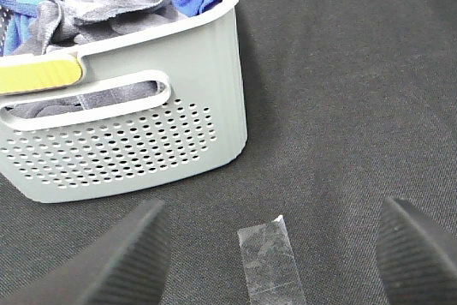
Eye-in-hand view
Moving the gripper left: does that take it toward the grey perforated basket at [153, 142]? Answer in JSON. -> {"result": true}
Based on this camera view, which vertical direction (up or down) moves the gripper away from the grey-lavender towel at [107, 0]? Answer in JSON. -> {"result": "down"}
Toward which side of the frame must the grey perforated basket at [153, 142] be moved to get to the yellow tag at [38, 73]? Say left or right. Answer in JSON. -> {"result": "left"}
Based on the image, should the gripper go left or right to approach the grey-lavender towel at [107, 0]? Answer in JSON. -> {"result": "left"}
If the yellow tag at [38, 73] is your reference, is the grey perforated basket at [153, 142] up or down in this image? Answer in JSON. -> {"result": "down"}
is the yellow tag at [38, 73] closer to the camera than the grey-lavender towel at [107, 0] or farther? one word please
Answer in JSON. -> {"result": "closer"}
